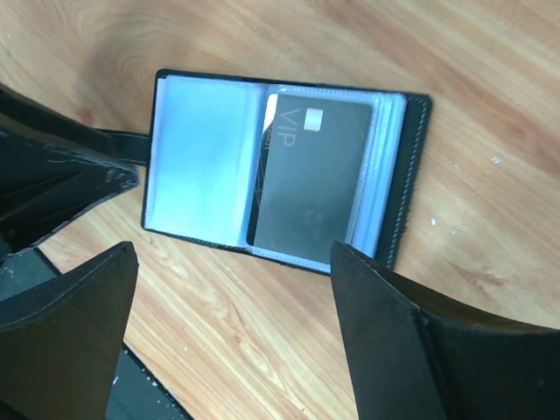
How far am I from the stitched black cover located at (x=417, y=101), measured at the fingertips? I need it in centimeters.
12.5
How far am I from the black credit card located at (x=314, y=137), measured at the fingertips? I need it in centimeters.
8.8
